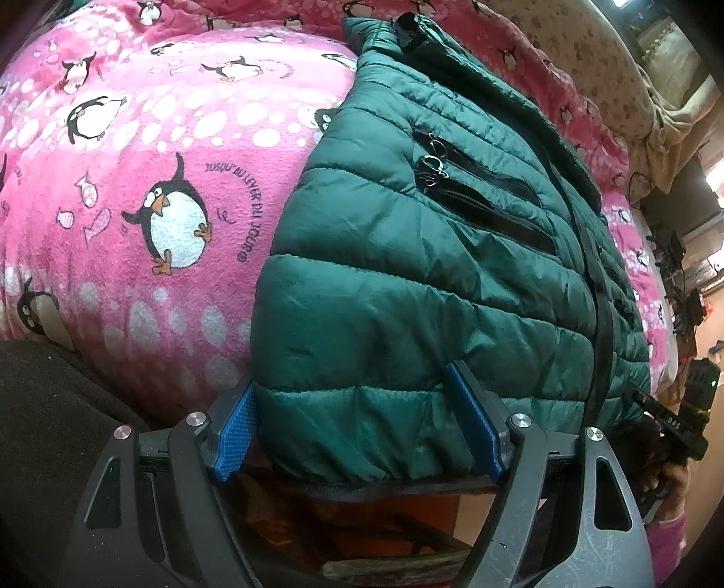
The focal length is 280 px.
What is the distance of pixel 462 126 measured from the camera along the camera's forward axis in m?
0.174

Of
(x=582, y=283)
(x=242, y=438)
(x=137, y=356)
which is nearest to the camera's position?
(x=242, y=438)

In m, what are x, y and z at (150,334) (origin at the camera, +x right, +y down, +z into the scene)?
(-0.094, 0.017, 0.100)

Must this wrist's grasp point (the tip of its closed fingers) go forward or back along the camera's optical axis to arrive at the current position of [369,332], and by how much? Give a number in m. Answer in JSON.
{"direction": "back", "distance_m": 0.034}

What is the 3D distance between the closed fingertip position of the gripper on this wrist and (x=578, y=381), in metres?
0.145

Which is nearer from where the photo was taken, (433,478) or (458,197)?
(433,478)

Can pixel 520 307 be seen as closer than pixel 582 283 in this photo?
Yes

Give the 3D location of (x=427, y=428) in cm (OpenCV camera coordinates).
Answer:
(2.8, 5.4, 10.3)

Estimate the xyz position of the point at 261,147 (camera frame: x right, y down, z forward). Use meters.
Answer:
(-0.048, -0.075, 0.120)

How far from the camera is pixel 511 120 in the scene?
0.229 m

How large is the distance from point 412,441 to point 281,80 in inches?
8.91

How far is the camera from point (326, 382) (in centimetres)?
9.2

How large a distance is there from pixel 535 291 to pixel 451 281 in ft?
0.178

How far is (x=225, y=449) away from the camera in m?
0.064

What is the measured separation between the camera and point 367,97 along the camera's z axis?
0.429 feet

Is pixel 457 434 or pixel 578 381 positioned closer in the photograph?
pixel 457 434

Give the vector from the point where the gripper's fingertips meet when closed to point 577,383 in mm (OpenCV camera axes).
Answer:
(142, 21, 3)

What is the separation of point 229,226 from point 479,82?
276 millimetres

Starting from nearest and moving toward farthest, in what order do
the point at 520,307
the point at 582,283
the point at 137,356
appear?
the point at 137,356
the point at 520,307
the point at 582,283

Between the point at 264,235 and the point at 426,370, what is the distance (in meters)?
0.087

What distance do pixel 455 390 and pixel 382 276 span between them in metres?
0.051

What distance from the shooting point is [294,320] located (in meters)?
0.090

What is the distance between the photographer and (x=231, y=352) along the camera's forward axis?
0.353 feet

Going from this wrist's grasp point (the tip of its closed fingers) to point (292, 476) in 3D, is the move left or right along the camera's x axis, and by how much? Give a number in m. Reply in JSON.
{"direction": "left", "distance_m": 0.025}

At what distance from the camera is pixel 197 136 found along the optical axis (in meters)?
0.113

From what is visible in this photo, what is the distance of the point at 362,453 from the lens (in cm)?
9.5

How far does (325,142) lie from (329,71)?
0.132 meters
